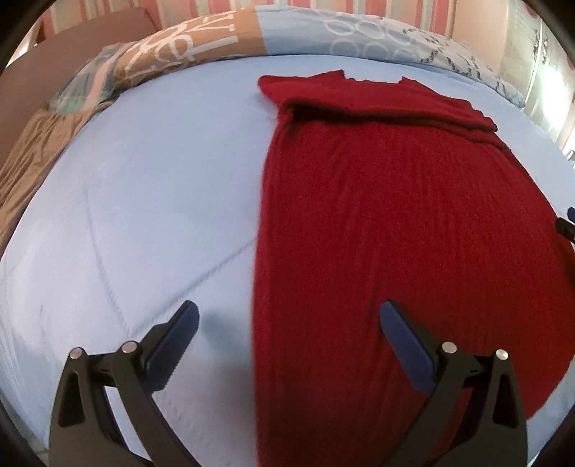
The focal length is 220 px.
Input: What distance separates the spot at <299, 391> from the camera in inches?
Output: Approximately 3 inches.
Input: How far off is the bed at pixel <143, 216> from the red sweater at pixel <395, 222> in inches?
Output: Approximately 8 inches.
Input: dist the spot at <269, 182> to the spot at <386, 265> in inches?
Output: Approximately 4 inches.
Input: nearer the camera? the bed at pixel <143, 216> or the red sweater at pixel <395, 222>
Output: The red sweater.
Input: What's the distance to the spot at <386, 265> from the camera position in inches?
Output: Approximately 5 inches.
Input: what is distance between the spot at <289, 152> and the spot at <299, 391>
Measure in inches.
Output: Approximately 7 inches.
